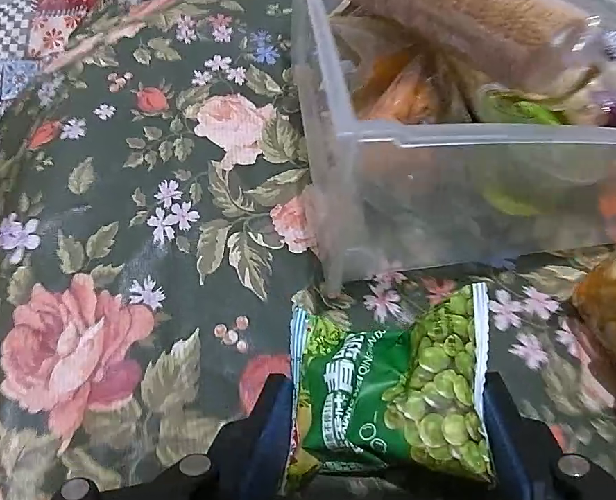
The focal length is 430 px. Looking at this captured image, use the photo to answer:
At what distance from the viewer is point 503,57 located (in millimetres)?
104

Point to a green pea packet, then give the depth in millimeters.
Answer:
[421,382], 99 millimeters

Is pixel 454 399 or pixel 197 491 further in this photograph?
pixel 454 399

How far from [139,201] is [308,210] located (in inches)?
2.89

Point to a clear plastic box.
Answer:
[456,195]

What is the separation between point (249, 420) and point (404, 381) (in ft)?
0.131

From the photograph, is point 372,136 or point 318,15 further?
point 318,15

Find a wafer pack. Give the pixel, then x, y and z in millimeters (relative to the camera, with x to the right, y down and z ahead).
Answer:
(456, 1), at (42, -78, 109)

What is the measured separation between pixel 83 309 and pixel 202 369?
53mm

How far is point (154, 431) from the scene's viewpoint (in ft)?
0.410

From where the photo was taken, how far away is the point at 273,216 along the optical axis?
180 millimetres

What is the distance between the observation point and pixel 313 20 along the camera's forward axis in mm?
123

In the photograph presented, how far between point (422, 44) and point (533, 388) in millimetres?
130

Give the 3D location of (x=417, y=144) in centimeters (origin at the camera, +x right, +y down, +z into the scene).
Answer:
(2.5, -2.5, 9.5)

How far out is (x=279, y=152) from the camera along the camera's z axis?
0.651ft

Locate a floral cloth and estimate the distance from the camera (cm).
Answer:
(74,327), 14.1 cm

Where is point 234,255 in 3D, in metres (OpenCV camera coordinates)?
(-0.029, 0.002, 0.168)

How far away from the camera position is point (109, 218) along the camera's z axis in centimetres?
16.6

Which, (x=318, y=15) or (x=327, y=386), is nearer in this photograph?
(x=327, y=386)

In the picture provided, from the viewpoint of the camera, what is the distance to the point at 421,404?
0.312 feet

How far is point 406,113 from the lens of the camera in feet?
0.440
